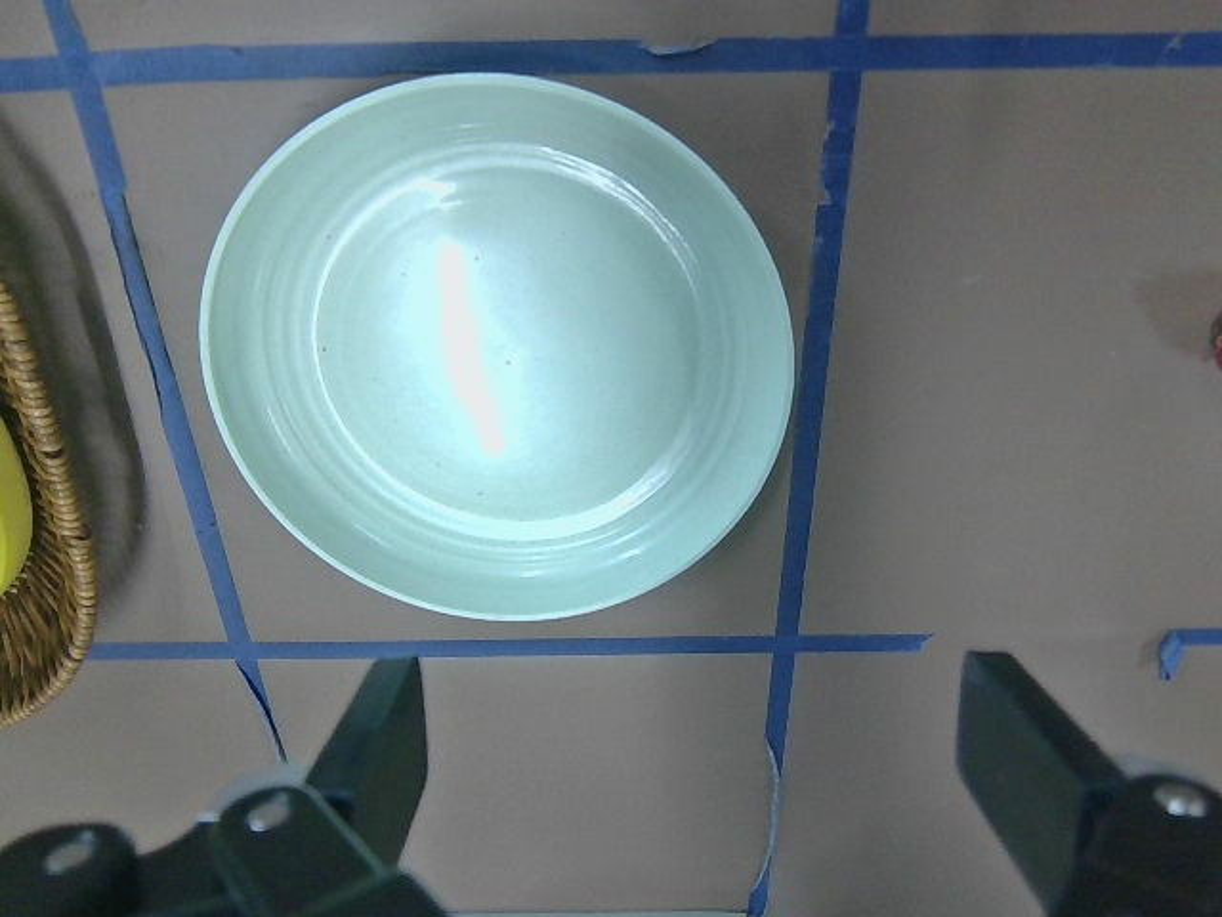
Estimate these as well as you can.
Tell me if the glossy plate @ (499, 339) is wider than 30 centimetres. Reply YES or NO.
NO
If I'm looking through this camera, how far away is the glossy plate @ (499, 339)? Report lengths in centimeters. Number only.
31.0
